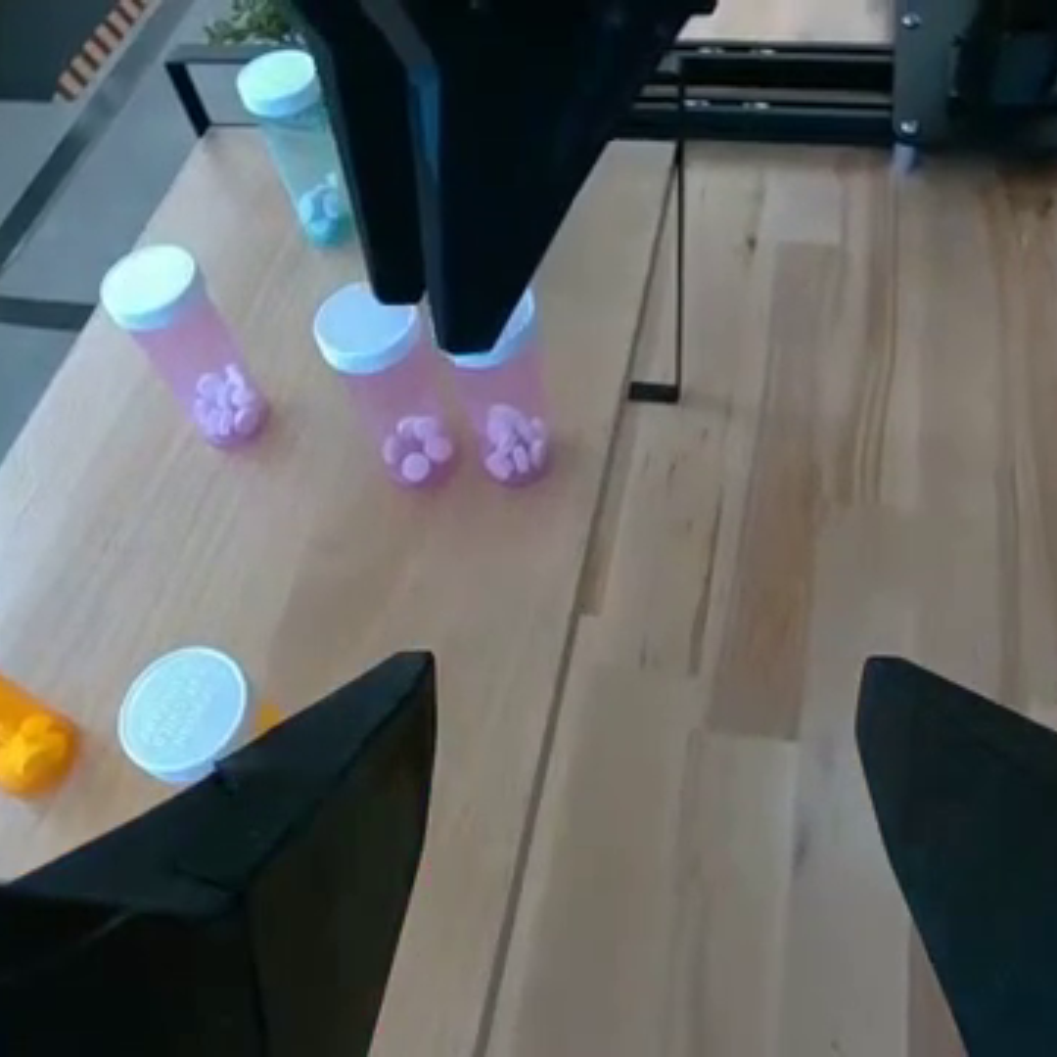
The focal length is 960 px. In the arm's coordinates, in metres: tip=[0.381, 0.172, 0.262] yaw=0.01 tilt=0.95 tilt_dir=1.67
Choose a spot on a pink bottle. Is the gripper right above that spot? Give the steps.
Pink bottle: pixel (157, 303)
Spot straight below the gripper: (702, 1021)
Gap right in the image ≈ -0.133 m
Gap up in the image ≈ 0.149 m
Image right, in the arm's axes = (cos(yaw), sin(yaw)) = (cos(0.01), sin(0.01)) = (1.000, 0.010)
Image up, in the arm's axes = (-sin(yaw), cos(yaw)) = (-0.010, 1.000)
Move = gap right × image right + gap up × image up = -0.133 × (1.000, 0.010) + 0.149 × (-0.010, 1.000) = (-0.134, 0.148) m
New position = tip + move = (0.381, 0.172) + (-0.134, 0.148) = (0.247, 0.320) m
Distance to move = √((-0.134)² + 0.148²) = 0.200 m
Lined up (within 0.02 m)? 0.200 ≥ 0.02, so no
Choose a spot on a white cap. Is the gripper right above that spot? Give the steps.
White cap: pixel (183, 703)
Spot straight below the gripper: (702, 1021)
Gap right in the image ≈ -0.097 m
Gap up in the image ≈ 0.032 m
Image right, in the arm's axes = (cos(yaw), sin(yaw)) = (cos(0.01), sin(0.01)) = (1.000, 0.010)
Image up, in the arm's axes = (-sin(yaw), cos(yaw)) = (-0.010, 1.000)
Move = gap right × image right + gap up × image up = -0.097 × (1.000, 0.010) + 0.032 × (-0.010, 1.000) = (-0.097, 0.031) m
New position = tip + move = (0.381, 0.172) + (-0.097, 0.031) = (0.284, 0.203) m
Distance to move = √((-0.097)² + 0.031²) = 0.102 m
Lined up (within 0.02 m)? 0.102 ≥ 0.02, so no
